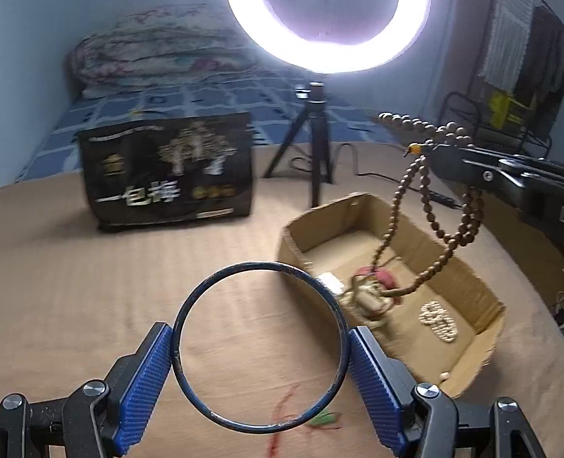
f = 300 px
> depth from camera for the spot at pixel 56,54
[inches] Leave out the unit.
26.0
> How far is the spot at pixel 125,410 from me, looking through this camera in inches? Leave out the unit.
2.4
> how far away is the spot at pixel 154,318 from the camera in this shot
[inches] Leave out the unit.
11.6
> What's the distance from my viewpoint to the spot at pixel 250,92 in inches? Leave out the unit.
38.1
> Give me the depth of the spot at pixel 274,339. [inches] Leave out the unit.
11.8
